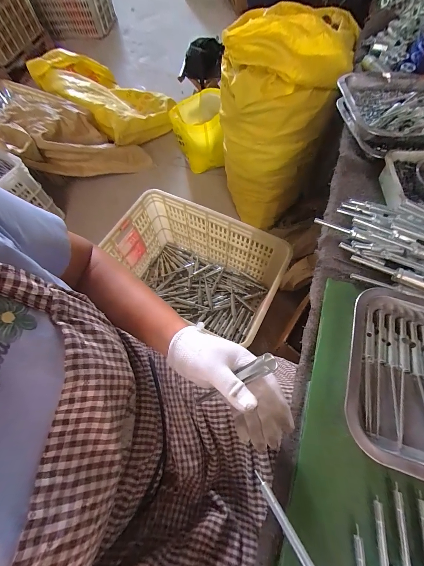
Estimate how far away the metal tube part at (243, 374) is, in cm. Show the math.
Opposite edges: (196, 400), (277, 364)
Real span ≈ 9.9 cm
Span in pixels = √((277 - 196)² + (400 - 364)²) = 89 px
Focal length ≈ 240 px
Depth = focal length · real span / span in pixels = 240 · 9.9 / 89 = 26.7 cm
